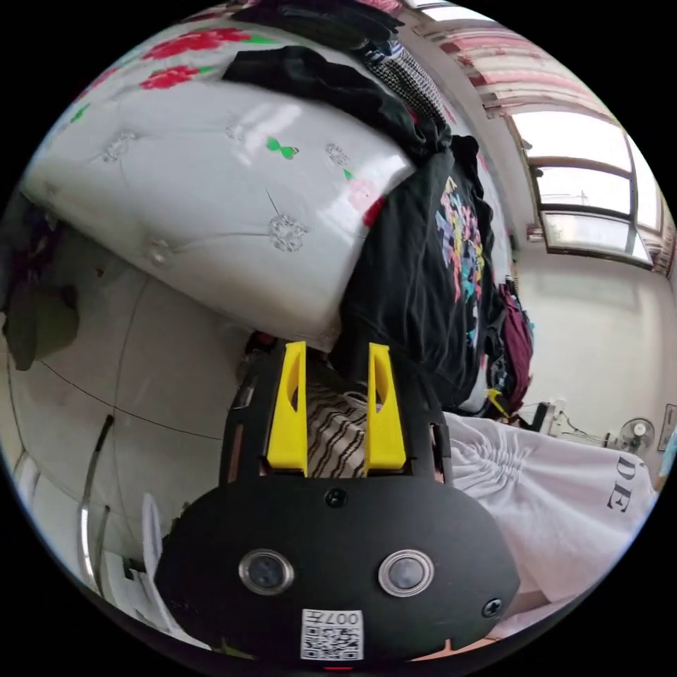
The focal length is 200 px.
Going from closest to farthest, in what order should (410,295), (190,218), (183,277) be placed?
(190,218) < (183,277) < (410,295)

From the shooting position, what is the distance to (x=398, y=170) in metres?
0.242

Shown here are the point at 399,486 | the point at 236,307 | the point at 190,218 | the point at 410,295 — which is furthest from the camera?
the point at 410,295

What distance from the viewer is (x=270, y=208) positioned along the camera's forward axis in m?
0.138

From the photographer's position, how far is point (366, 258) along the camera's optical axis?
195mm

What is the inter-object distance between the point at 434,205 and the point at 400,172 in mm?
81

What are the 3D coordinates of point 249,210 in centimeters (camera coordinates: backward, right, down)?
(-12.8, -7.3, -10.7)

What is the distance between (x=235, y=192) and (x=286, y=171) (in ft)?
0.187

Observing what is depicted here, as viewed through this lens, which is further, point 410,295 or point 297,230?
point 410,295

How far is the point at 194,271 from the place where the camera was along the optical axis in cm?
12.7

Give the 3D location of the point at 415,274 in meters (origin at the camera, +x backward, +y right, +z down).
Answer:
(-0.229, 0.093, -0.086)

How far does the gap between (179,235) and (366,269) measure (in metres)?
0.172

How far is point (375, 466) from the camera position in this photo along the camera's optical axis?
6.2 cm

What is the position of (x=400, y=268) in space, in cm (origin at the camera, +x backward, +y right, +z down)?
(-21.1, 6.8, -8.6)

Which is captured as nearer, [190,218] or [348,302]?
[190,218]

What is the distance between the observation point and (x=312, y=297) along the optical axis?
17.9cm

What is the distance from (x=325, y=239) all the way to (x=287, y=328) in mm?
96

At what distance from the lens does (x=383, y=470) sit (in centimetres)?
6.2

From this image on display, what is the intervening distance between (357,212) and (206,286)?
17.8cm

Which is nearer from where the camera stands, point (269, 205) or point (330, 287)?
point (269, 205)

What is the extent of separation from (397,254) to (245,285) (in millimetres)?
162

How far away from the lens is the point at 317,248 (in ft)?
0.559

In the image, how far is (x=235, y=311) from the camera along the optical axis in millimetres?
178
